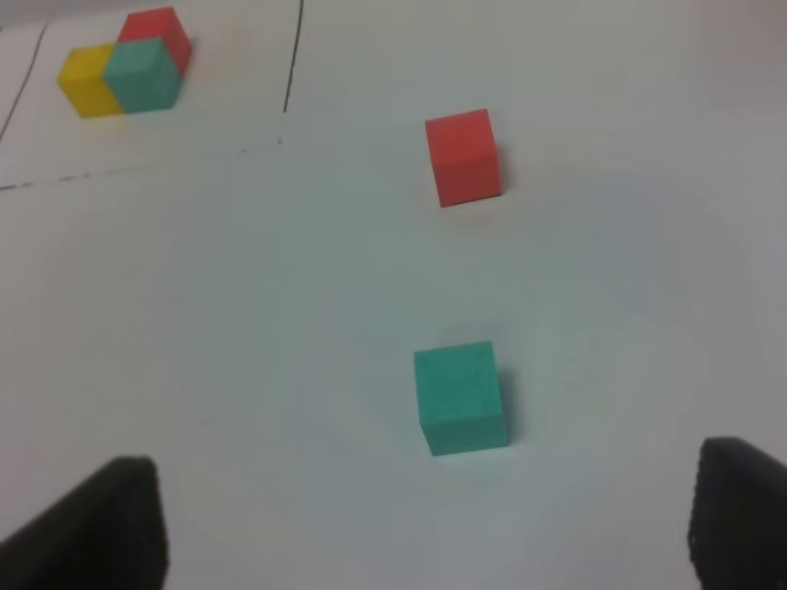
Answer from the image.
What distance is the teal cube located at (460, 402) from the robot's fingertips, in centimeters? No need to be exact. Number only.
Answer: 23
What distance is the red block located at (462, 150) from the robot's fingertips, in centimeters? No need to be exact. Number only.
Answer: 35
